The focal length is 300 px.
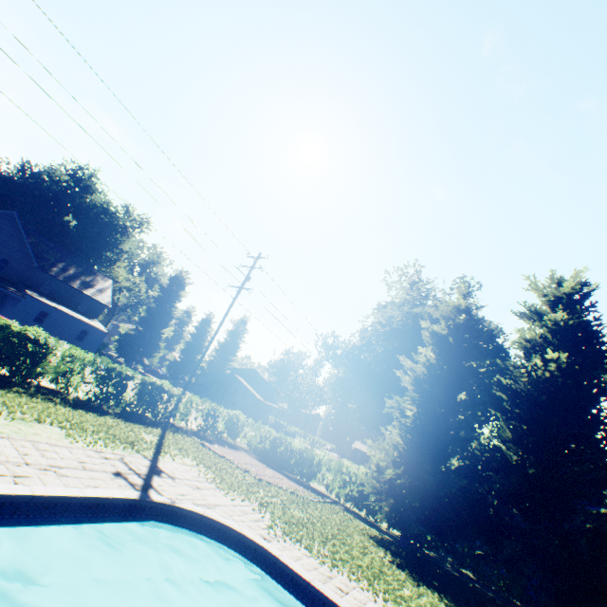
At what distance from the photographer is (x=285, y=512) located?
968 cm

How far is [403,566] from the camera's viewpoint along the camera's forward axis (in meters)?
9.80

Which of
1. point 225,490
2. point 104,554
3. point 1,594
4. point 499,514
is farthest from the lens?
point 499,514

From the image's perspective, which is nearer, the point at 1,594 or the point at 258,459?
the point at 1,594

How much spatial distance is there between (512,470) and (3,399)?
16.6m

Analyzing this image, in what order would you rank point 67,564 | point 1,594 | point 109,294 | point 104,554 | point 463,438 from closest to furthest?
point 1,594 → point 67,564 → point 104,554 → point 463,438 → point 109,294

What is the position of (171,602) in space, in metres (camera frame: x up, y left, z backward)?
(-6.27, 2.77, -6.36)

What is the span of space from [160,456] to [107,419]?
2971 millimetres

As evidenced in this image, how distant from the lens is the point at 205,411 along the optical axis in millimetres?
17344

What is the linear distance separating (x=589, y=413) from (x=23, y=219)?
67.7 meters

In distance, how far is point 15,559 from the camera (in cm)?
470

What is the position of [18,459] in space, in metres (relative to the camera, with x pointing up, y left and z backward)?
(-2.89, 5.29, -5.63)

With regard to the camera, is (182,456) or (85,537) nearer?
(85,537)

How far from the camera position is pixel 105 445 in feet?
27.4

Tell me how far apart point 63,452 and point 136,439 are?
12.3 ft

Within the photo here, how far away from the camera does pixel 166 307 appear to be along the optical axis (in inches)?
1660

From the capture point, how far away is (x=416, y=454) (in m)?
13.0

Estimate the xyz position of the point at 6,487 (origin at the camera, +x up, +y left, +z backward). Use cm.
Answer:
(-278, 450, -459)

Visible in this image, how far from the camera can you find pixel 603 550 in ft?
30.1

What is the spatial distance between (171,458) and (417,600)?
316 inches

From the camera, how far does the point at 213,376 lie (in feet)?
196

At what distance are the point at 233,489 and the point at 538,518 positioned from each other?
11.2 meters

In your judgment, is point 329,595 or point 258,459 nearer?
point 329,595
